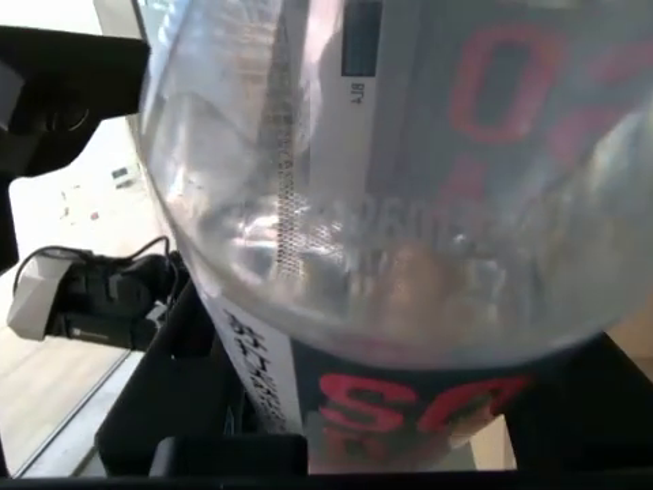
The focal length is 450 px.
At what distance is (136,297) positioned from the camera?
0.637m

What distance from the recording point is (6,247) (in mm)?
235

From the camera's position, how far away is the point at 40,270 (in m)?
0.645

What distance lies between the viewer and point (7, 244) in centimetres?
23.4

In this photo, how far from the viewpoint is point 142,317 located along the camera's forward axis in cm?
64.6

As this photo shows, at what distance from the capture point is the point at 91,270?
646mm

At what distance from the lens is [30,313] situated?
0.645 m

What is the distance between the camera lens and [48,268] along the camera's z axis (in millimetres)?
648

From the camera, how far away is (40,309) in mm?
644
